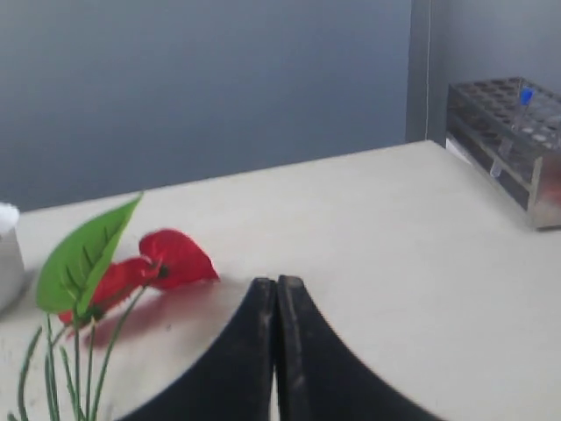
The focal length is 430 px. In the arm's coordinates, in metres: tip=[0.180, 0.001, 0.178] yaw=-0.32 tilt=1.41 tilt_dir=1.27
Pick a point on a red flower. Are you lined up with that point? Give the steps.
Red flower: pixel (181, 263)
Where the gripper would land if it went straight down: below the image
Gap right in the image ≈ -0.114 m
Gap up in the image ≈ 0.240 m
Image right, in the arm's axes = (cos(yaw), sin(yaw)) = (cos(-0.32), sin(-0.32)) = (0.949, -0.315)
Image up, in the arm's axes = (-sin(yaw), cos(yaw)) = (0.315, 0.949)
Move = gap right × image right + gap up × image up = -0.114 × (0.949, -0.315) + 0.240 × (0.315, 0.949) = (-0.033, 0.264) m
Target = tip + move = (0.180, 0.001) + (-0.033, 0.264) = (0.147, 0.265) m
Length of the move = √((-0.033)² + 0.264²) = 0.266 m
Lined up (within 0.02 m)? 0.266 ≥ 0.02, so no
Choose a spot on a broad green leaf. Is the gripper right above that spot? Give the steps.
Broad green leaf: pixel (73, 271)
Where the gripper would land if it went straight down: below the image
Gap right in the image ≈ -0.165 m
Gap up in the image ≈ 0.165 m
Image right, in the arm's axes = (cos(yaw), sin(yaw)) = (cos(-0.32), sin(-0.32)) = (0.949, -0.315)
Image up, in the arm's axes = (-sin(yaw), cos(yaw)) = (0.315, 0.949)
Move = gap right × image right + gap up × image up = -0.165 × (0.949, -0.315) + 0.165 × (0.315, 0.949) = (-0.105, 0.209) m
Target = tip + move = (0.180, 0.001) + (-0.105, 0.209) = (0.075, 0.210) m
Length of the move = √((-0.105)² + 0.209²) = 0.234 m
Lined up (within 0.02 m)? 0.234 ≥ 0.02, so no
